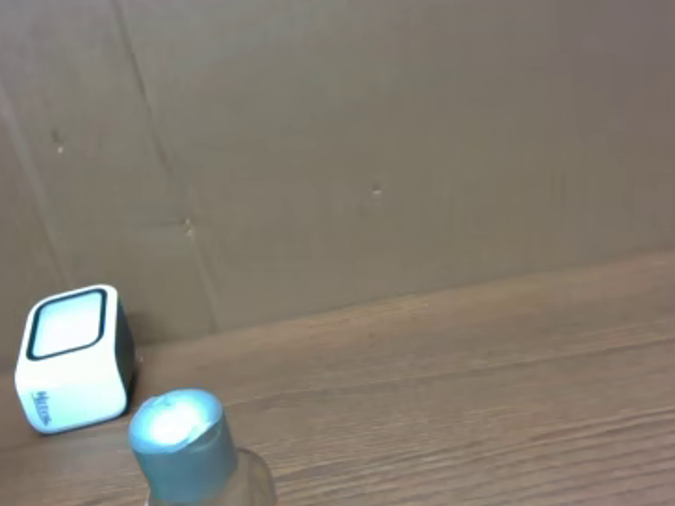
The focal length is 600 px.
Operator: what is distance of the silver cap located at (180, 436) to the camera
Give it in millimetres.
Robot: 183
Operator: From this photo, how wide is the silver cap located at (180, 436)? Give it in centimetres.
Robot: 2.9
